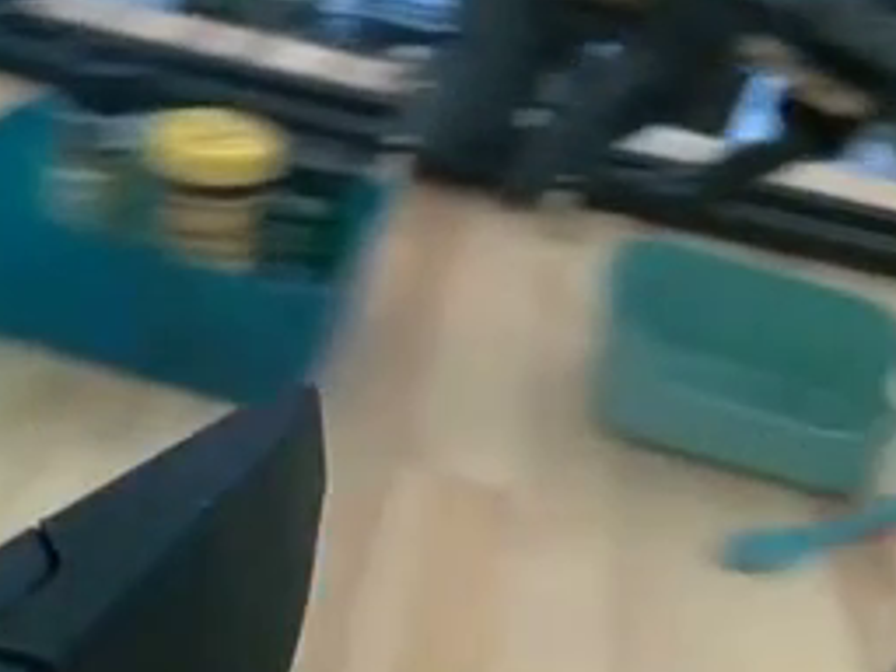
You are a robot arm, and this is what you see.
the yellow-lidded jar near (x=215, y=152) camera depth:
44 centimeters
width (the yellow-lidded jar near (x=215, y=152)):
5 centimeters
